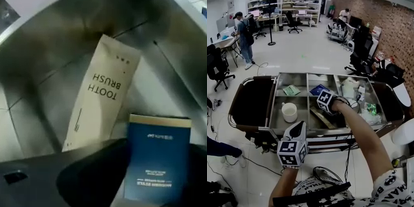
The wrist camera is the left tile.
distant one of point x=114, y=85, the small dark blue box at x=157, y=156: Point x=114, y=85
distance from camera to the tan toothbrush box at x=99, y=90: 12.2cm
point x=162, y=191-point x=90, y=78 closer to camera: Point x=162, y=191
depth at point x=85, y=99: 12.3cm
